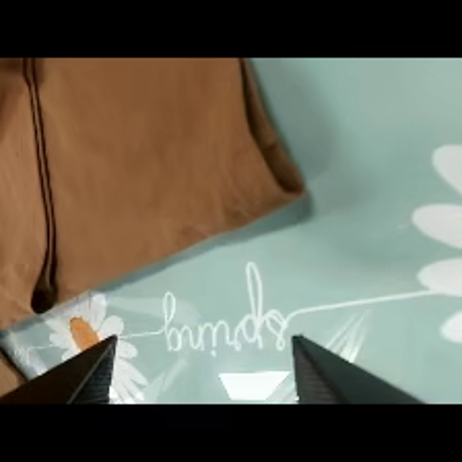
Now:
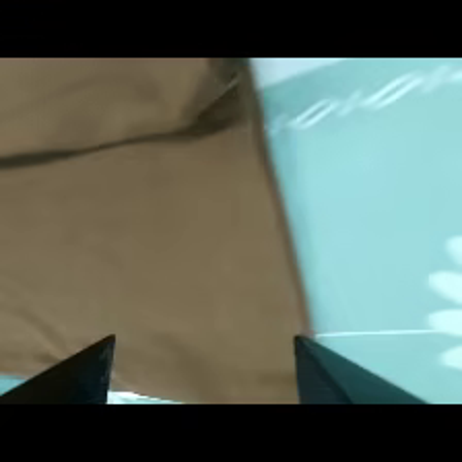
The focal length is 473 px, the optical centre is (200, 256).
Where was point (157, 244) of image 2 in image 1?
[126, 220]
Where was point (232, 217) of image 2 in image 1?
[184, 176]
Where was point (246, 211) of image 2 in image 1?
[196, 166]
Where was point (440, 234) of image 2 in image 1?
[415, 156]
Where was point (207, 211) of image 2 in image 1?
[160, 173]
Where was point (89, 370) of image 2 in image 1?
on the gripper
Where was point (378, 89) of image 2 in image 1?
out of view
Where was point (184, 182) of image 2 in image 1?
[133, 144]
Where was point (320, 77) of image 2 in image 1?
out of view
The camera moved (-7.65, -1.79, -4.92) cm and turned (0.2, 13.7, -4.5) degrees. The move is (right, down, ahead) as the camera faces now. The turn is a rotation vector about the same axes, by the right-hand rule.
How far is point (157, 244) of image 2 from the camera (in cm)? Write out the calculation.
Same point in image 1: (126, 220)
Lens distortion: small
With the camera's turn undone = (126, 220) rotated by (-0.2, -13.7, 4.5) degrees = (7, 208)
Parallax in x = 7 - 157 = -150 px
Pixels from centre = 7 - 200 = -193 px
Depth = (focal length · move right - pixels from centre · move ahead) / parallax = (473 · (-7.65) - (-193) · (-4.92)) / (-150) = (-3618.45 - 949.56) / (-150) = -4568.01 / (-150) = 30.5 cm
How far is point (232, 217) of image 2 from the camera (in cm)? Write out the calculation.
Same point in image 1: (184, 176)
Lens distortion: small
With the camera's turn undone = (184, 176) rotated by (-0.2, -13.7, 4.5) degrees = (74, 169)
Parallax in x = 74 - 232 = -158 px
Pixels from centre = 74 - 200 = -126 px
Depth = (focal length · move right - pixels from centre · move ahead) / parallax = (473 · (-7.65) - (-126) · (-4.92)) / (-158) = (-3618.45 - 619.92) / (-158) = -4238.37 / (-158) = 26.8 cm
